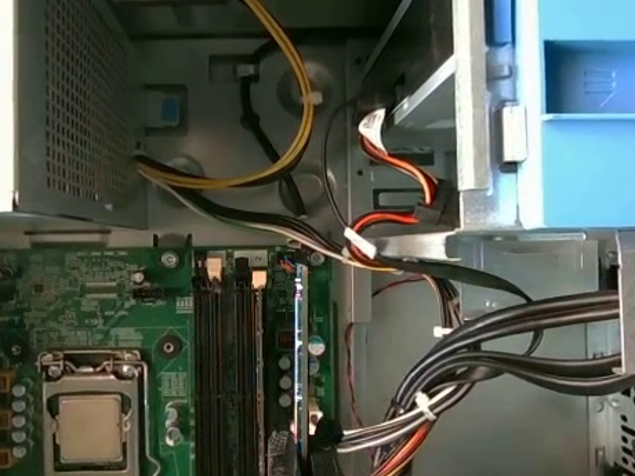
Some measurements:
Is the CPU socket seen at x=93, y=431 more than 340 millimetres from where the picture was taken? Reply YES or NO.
NO

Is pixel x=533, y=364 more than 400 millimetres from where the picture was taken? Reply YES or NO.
NO

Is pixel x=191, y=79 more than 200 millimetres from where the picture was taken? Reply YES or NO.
YES

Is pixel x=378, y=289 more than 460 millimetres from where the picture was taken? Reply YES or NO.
NO

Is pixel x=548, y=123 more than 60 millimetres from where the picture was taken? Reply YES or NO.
YES

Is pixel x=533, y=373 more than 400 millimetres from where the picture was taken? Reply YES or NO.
NO

